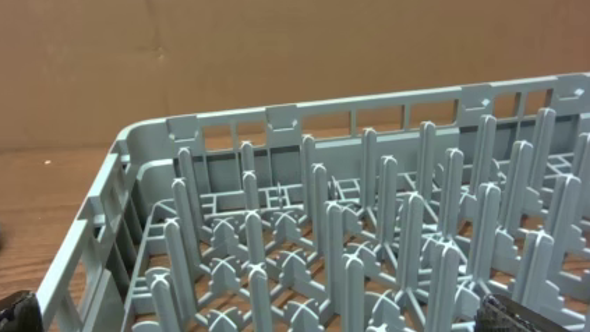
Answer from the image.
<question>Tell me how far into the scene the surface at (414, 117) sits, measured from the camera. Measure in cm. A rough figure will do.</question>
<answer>It's about 50 cm away.</answer>
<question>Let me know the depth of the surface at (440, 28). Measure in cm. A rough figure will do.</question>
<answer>Roughly 58 cm from the viewpoint.</answer>
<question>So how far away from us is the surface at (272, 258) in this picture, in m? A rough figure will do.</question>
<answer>0.39 m.</answer>
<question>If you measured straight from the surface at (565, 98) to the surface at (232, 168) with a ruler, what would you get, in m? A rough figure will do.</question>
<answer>Best guess: 0.32 m.</answer>
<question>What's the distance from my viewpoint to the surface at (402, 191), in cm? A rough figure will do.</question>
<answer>46 cm, roughly.</answer>
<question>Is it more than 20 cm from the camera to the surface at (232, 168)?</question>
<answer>yep</answer>
